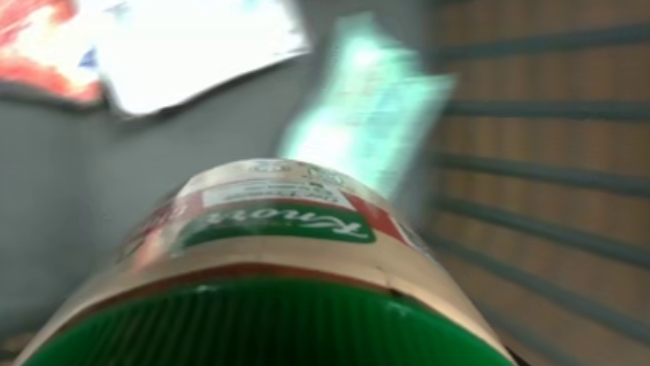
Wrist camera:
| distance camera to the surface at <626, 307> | 25.8cm |
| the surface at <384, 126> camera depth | 35.9cm |
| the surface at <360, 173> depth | 35.7cm |
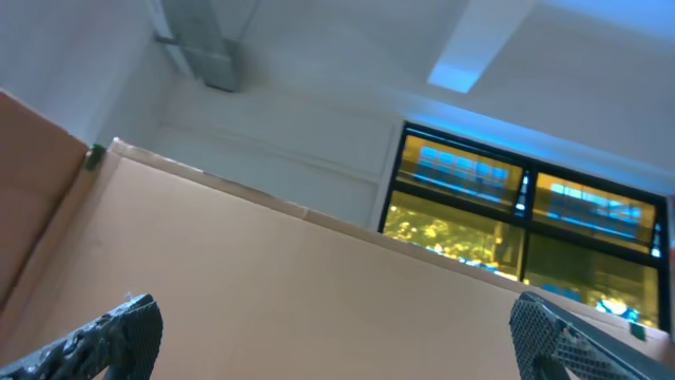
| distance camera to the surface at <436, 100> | 235.9cm |
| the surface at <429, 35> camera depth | 214.2cm |
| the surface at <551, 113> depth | 223.6cm |
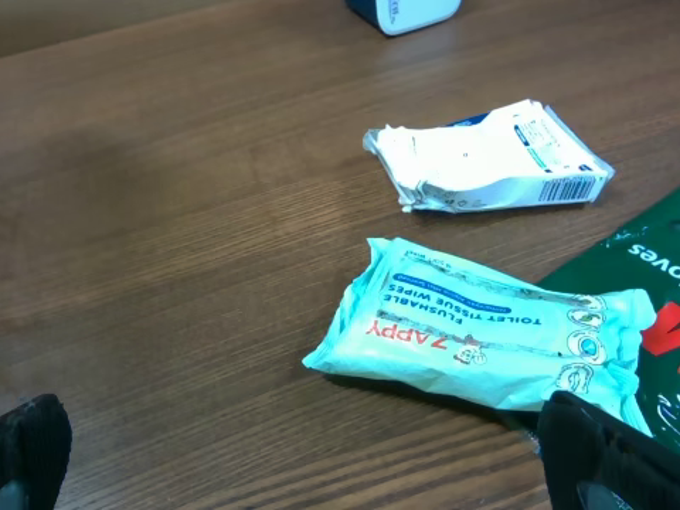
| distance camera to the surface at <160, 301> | 24.4cm |
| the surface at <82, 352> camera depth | 22.6cm |
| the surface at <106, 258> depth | 26.7cm |
